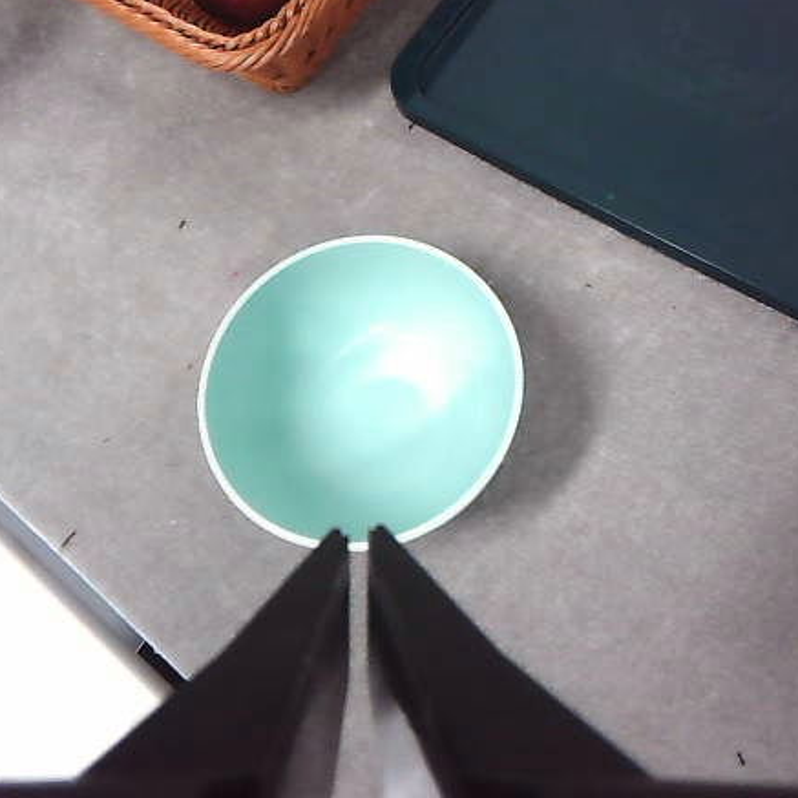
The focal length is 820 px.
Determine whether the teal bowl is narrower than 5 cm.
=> No
